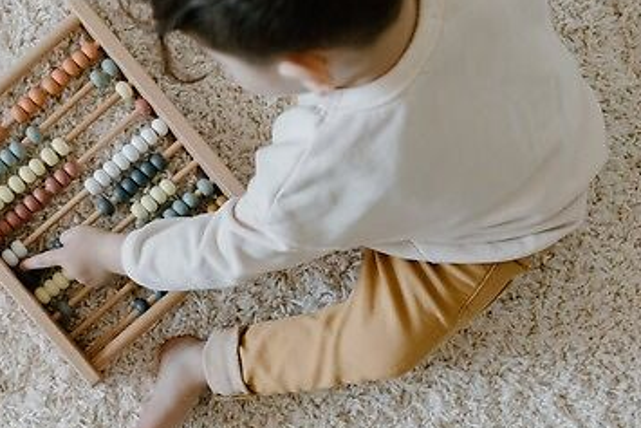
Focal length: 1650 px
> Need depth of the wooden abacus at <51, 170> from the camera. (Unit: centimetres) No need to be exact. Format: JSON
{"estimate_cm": 159}
